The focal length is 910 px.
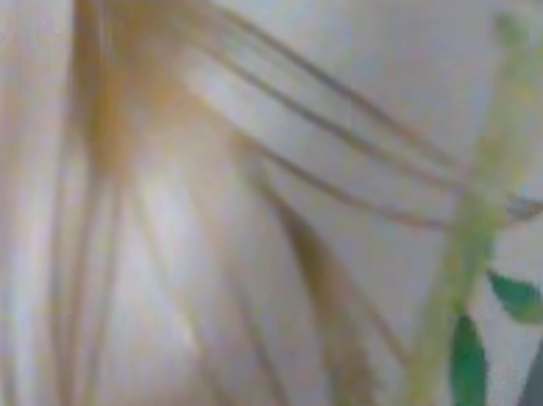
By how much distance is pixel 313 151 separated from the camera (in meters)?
0.058

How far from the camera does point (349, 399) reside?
0.060 meters

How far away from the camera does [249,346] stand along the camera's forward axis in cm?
5.8

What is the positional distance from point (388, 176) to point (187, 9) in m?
0.017

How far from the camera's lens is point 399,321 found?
6.1 centimetres

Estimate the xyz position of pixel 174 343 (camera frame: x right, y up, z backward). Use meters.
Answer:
(-0.006, -0.009, -0.058)

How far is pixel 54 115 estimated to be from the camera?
6.0cm

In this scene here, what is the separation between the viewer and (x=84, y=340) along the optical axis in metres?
0.060

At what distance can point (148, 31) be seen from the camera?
58 millimetres

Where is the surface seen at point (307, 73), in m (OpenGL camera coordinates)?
(0.002, 0.008, -0.058)

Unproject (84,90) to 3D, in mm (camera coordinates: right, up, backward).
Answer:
(-12, 7, -59)

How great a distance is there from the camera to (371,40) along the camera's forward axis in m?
0.059

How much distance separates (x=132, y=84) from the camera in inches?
2.28
